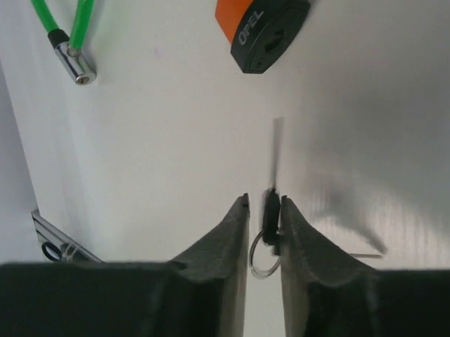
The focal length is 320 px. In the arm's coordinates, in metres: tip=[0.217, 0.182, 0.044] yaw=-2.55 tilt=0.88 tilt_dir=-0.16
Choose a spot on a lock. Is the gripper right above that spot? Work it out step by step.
Lock: pixel (260, 14)
Going straight down, the gripper lands at: (311, 179)
Gap right in the picture ≈ -0.019 m
Gap up in the picture ≈ 0.084 m
Picture right, in the arm's axes = (cos(yaw), sin(yaw)) = (cos(-2.55), sin(-2.55)) = (-0.830, -0.558)
Picture up, in the arm's axes = (-sin(yaw), cos(yaw)) = (0.558, -0.830)
Move = gap right × picture right + gap up × picture up = -0.019 × (-0.830, -0.558) + 0.084 × (0.558, -0.830) = (0.063, -0.059) m
Goal = tip + move = (0.217, 0.182) + (0.063, -0.059) = (0.280, 0.123) m
Length of the move = √(0.063² + (-0.059)²) = 0.086 m
Lined up (within 0.02 m)? 0.086 ≥ 0.02, so no
